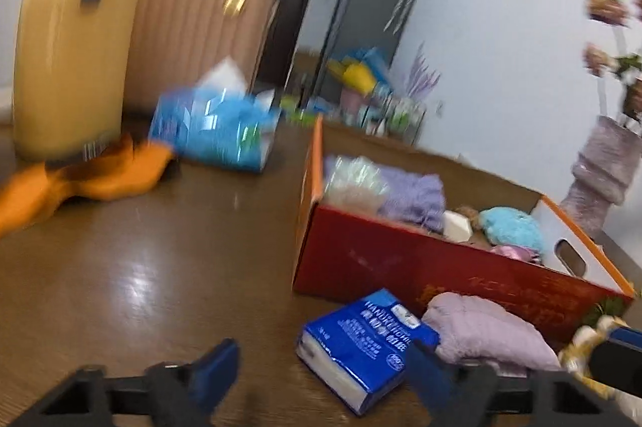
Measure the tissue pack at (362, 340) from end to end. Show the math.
Real size ≈ 5.2 cm
Edge pixels: (333, 312), (401, 378)
Size in pixels = √((401 − 333)² + (378 − 312)²) = 95 px
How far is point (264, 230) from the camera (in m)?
0.30
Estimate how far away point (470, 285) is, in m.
0.24
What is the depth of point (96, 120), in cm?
32.4
